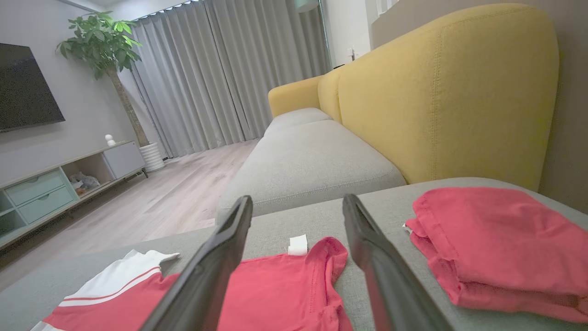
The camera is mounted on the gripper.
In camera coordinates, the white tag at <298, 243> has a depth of 0.3 metres.
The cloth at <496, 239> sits 0.2 metres from the camera.
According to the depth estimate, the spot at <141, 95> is 3.5 metres from the camera.
